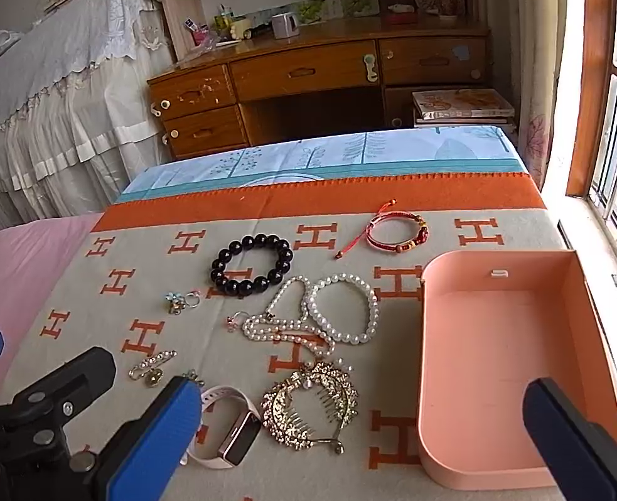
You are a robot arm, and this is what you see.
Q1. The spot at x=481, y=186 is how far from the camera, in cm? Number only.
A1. 42.6

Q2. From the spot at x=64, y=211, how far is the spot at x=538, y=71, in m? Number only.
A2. 1.881

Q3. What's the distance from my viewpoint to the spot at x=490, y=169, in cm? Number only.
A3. 45.5

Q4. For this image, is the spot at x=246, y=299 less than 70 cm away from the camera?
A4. yep

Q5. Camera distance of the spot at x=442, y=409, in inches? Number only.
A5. 9.4

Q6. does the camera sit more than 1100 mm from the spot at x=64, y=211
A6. yep

